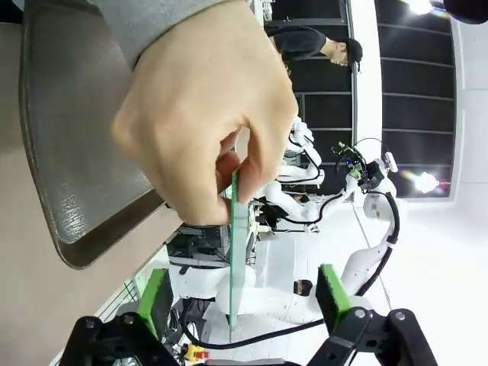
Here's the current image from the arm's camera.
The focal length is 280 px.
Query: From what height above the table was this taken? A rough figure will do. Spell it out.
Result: Forty-three centimetres
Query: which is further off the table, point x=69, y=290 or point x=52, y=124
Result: Point x=52, y=124
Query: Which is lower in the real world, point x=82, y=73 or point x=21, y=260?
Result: Point x=21, y=260
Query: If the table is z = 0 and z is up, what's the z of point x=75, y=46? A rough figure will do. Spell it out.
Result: Nineteen centimetres
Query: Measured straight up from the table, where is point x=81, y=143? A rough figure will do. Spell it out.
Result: Nineteen centimetres
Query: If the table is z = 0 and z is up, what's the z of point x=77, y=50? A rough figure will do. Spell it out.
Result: Nineteen centimetres
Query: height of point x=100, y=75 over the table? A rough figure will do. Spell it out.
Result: Nineteen centimetres
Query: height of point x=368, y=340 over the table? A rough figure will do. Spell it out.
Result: Forty-six centimetres
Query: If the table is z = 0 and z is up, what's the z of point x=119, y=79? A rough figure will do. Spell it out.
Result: Nineteen centimetres
